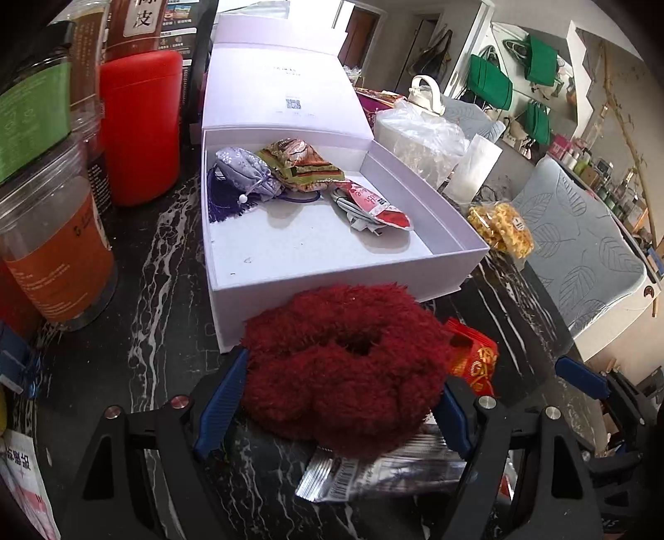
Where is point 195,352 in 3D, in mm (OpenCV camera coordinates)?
(-82, 43, 135)

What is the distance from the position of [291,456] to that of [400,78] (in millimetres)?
3360

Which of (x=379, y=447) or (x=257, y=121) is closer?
(x=379, y=447)

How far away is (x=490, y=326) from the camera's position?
216 mm

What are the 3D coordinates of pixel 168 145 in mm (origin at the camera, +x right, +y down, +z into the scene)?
(-160, -133, 187)

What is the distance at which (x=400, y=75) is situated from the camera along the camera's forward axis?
2.21 metres

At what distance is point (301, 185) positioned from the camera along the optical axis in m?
0.24

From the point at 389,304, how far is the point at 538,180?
73.0cm

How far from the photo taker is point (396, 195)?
29.2cm

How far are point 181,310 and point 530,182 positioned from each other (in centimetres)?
80.9

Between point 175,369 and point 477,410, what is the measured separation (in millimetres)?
152

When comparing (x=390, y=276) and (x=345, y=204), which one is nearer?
(x=390, y=276)

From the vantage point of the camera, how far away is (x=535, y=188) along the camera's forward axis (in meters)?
0.50

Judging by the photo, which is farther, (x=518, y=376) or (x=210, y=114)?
(x=210, y=114)

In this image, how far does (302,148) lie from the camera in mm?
216

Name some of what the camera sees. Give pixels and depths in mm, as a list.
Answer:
- red sachet [374,206]: 242 mm
- lilac pouch [245,175]: 210 mm
- green-edged packet [303,164]: 223 mm
- fluffy dark red scrunchie [345,366]: 88 mm
- open white box [345,274]: 131 mm
- red canister [141,125]: 143 mm

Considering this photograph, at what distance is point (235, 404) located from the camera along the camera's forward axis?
0.09 meters

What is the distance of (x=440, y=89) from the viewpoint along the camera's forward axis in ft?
4.79
